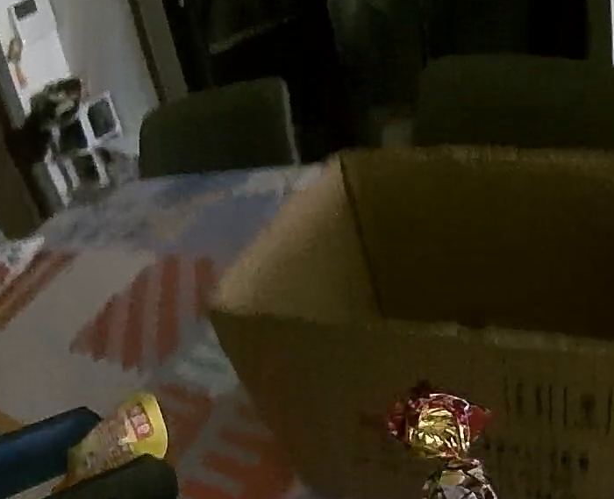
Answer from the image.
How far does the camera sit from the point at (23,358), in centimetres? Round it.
60

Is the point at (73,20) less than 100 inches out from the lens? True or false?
true

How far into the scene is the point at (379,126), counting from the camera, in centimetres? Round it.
172

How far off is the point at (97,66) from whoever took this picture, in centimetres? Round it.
208

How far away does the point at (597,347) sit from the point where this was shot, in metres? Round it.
0.15

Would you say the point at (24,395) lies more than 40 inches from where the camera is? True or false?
false

